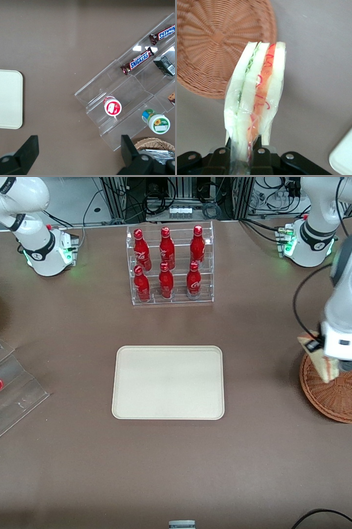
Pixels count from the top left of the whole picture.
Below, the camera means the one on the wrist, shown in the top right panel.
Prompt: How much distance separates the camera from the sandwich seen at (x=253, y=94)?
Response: 15.3 cm

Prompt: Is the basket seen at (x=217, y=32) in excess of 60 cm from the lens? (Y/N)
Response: N

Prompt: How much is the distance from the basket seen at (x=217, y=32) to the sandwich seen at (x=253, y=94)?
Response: 32.5 cm

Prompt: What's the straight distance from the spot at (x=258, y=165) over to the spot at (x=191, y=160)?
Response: 4.2 cm

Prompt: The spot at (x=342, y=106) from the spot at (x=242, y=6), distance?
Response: 34.0 cm

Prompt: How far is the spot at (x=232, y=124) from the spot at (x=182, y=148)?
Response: 47.7 cm

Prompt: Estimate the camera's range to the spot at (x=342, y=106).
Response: 41.9 cm

